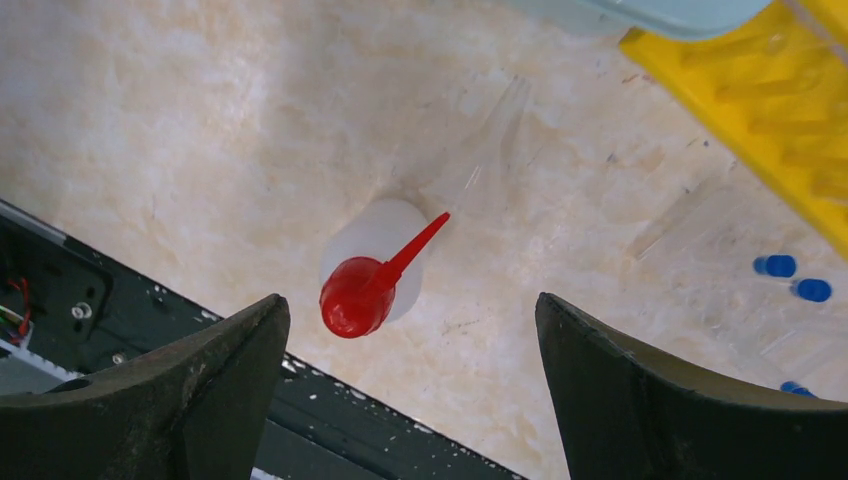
Q: Which direction, right or left, gets the yellow holed rack at column 758, row 79 over to the squeeze bottle at column 372, row 262?
A. left
B. right
A: A
Q: To get the yellow holed rack at column 758, row 79 onto the squeeze bottle at column 372, row 262, is the required image direction down or up?
A. down
B. up
A: A
Q: Would 10 cm of travel straight ahead put the fingertips further forward than the yellow holed rack at column 758, row 79?
A. Yes
B. No
A: B
